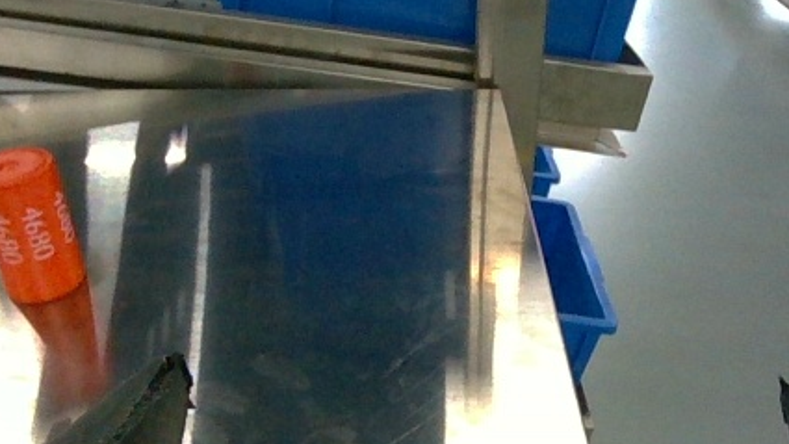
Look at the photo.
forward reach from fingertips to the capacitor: 28.0 cm
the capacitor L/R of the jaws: left
